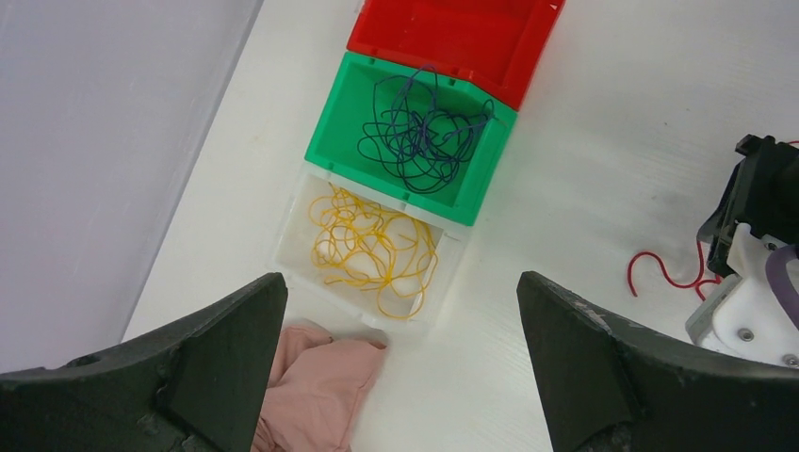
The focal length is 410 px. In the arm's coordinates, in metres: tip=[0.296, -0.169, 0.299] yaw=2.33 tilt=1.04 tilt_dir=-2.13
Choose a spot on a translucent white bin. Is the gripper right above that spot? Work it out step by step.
Translucent white bin: at (356, 300)
Spot straight below the gripper: (515, 272)
Offset right in the picture ≈ -0.143 m
Offset up in the picture ≈ -0.027 m
Picture right, in the arm's axes = (cos(yaw), sin(yaw)) = (cos(2.33), sin(2.33)) = (-0.688, 0.725)
Picture up, in the arm's axes = (-sin(yaw), cos(yaw)) = (-0.725, -0.688)
Move = offset right × picture right + offset up × picture up = -0.143 × (-0.688, 0.725) + (-0.027) × (-0.725, -0.688) = (0.118, -0.085) m
Goal = tip + move = (0.296, -0.169) + (0.118, -0.085) = (0.414, -0.254) m
Distance to move = √(0.118² + (-0.085)²) = 0.145 m
Lined up (within 0.02 m)? 0.145 ≥ 0.02, so no
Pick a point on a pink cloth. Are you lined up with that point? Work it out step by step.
Pink cloth: at (323, 376)
Spot straight below the gripper: (515, 272)
Offset right in the picture ≈ -0.195 m
Offset up in the picture ≈ -0.108 m
Picture right, in the arm's axes = (cos(yaw), sin(yaw)) = (cos(2.33), sin(2.33)) = (-0.688, 0.725)
Picture up, in the arm's axes = (-sin(yaw), cos(yaw)) = (-0.725, -0.688)
Move = offset right × picture right + offset up × picture up = -0.195 × (-0.688, 0.725) + (-0.108) × (-0.725, -0.688) = (0.212, -0.067) m
Goal = tip + move = (0.296, -0.169) + (0.212, -0.067) = (0.508, -0.236) m
Distance to move = √(0.212² + (-0.067)²) = 0.222 m
Lined up (within 0.02 m)? 0.222 ≥ 0.02, so no
